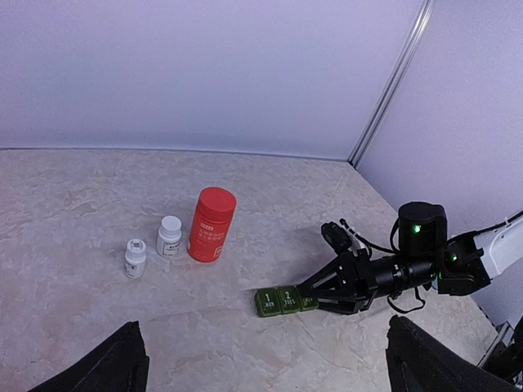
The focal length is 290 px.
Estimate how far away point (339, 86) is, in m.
0.77
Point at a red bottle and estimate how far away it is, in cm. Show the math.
Pixel: (212, 224)
Endpoints: (193, 220), (228, 229)
Size in pixels = √((228 − 193)² + (229 − 220)²) = 36 px
Real size ≈ 5.1 cm
Depth = focal length × real size ÷ size in pixels = 290 × 5.1 ÷ 36 = 41.1 cm
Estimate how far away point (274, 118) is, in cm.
74.6
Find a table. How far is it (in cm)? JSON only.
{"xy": [212, 335], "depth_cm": 33.4}
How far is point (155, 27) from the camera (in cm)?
47.8
